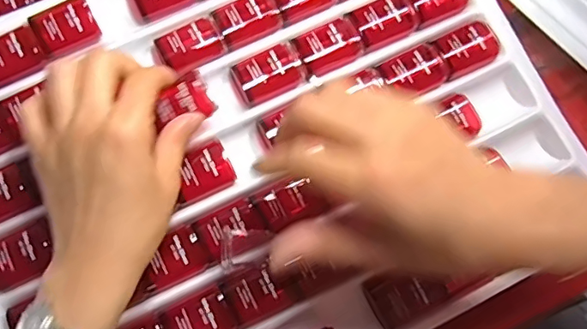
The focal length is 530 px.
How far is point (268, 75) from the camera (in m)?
0.34
